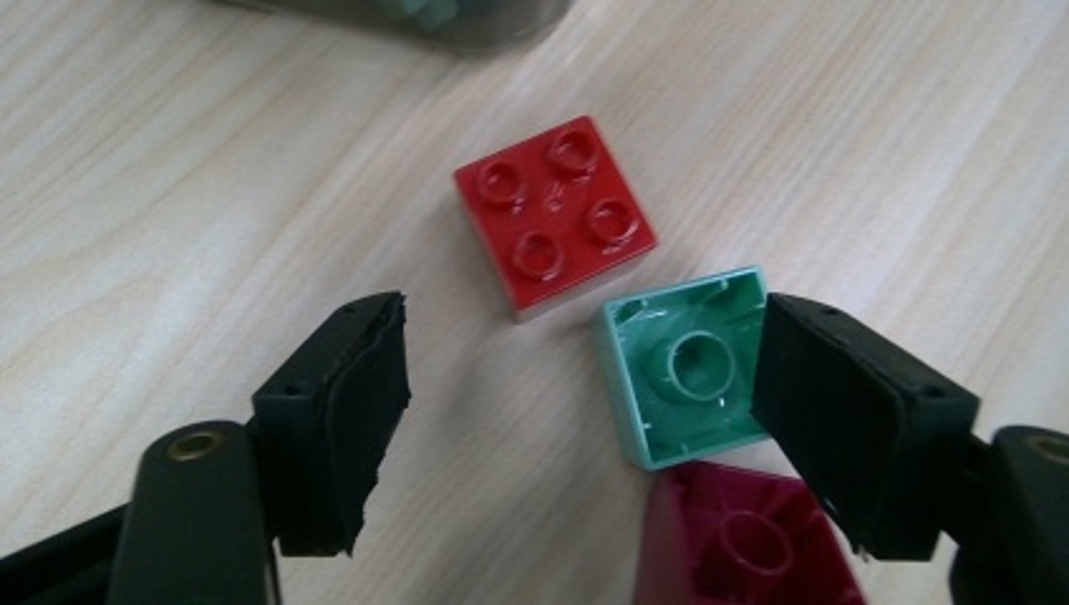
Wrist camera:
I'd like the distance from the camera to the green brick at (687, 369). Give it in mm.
~101 millimeters
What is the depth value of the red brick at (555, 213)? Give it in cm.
~11.0 centimeters
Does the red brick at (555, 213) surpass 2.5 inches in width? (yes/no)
no
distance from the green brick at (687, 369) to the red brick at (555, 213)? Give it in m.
~0.040 meters
